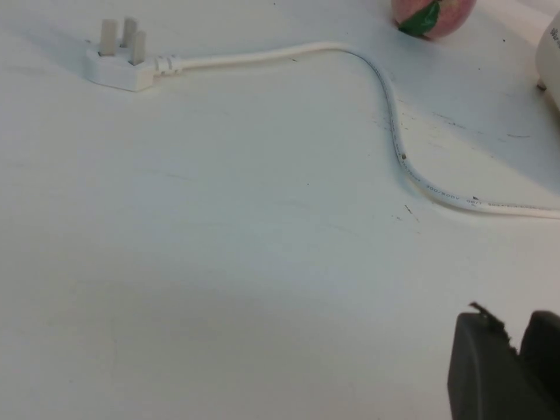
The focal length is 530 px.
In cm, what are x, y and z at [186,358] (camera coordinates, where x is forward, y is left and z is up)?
(19.7, 3.4, -5.5)

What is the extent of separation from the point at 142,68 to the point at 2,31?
71 mm

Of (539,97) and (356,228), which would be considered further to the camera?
(539,97)

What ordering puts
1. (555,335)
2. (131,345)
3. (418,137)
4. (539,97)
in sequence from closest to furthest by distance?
(555,335), (131,345), (418,137), (539,97)

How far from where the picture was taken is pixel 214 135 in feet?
0.95

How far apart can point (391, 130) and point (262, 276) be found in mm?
173

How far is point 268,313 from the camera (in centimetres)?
22.4

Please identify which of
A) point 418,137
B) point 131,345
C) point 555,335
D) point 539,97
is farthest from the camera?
point 539,97

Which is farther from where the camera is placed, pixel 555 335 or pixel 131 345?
pixel 131 345

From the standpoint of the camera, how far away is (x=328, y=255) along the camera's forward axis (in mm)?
261

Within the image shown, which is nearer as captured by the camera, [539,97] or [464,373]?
[464,373]

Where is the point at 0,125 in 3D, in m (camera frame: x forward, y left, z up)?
(0.238, 0.122, 0.037)

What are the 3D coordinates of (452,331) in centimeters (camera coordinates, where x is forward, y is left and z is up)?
(25.8, -8.6, -6.0)

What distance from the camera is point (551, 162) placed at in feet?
1.40

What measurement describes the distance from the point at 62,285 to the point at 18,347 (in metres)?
0.03

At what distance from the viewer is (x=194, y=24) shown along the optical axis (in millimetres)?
359

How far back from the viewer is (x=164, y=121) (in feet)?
0.92

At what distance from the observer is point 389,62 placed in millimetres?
436

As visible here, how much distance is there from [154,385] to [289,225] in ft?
0.35

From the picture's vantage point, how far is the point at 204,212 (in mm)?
249

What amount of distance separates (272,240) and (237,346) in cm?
6.1

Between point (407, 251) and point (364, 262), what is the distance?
3.3 cm

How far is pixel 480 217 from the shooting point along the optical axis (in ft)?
1.10
